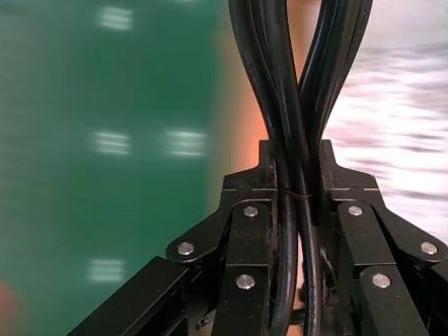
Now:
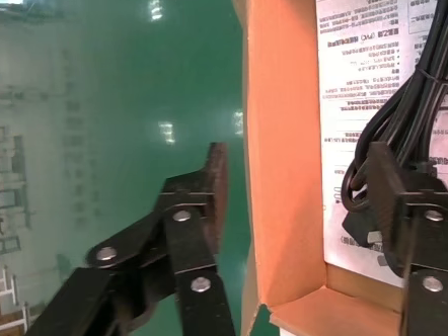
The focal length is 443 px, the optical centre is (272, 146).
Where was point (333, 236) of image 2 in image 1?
hidden
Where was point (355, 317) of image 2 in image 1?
hidden
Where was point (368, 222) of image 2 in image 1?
hidden
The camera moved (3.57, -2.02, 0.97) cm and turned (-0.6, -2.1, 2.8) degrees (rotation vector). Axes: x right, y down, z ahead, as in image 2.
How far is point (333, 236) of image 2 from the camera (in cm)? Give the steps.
Match in image 1: hidden, so can't triangulate
Depth ≈ 30.2 cm
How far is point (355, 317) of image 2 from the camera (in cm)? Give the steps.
Match in image 1: hidden, so can't triangulate
Depth ≈ 27.5 cm
